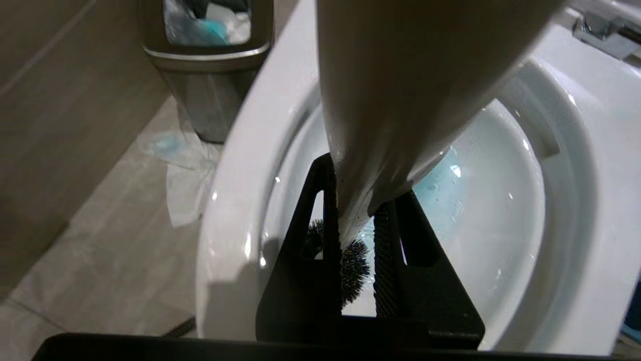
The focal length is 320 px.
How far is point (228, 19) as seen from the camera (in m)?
0.55

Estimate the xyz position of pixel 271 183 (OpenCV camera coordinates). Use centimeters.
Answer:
(-4.2, 0.2, 26.5)

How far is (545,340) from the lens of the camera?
0.27 metres

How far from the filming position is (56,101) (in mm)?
465

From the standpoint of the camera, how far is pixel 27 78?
412mm

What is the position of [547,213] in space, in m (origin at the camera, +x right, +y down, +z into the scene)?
(0.245, 0.036, 0.345)

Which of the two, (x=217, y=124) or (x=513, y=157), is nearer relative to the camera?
(x=513, y=157)

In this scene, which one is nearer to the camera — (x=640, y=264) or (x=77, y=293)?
(x=640, y=264)

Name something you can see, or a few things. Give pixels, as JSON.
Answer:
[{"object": "toilet brush", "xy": [400, 90]}]

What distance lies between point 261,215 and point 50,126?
435 mm

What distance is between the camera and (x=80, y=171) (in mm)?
577

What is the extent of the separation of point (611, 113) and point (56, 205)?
80.6cm

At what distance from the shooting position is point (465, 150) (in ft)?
1.40

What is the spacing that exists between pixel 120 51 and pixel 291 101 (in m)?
0.42

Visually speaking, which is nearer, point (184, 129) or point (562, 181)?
point (562, 181)

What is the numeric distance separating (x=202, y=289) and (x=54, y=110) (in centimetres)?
43.1

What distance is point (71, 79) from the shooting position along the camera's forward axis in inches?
18.46

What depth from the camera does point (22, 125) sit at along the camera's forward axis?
0.44 m
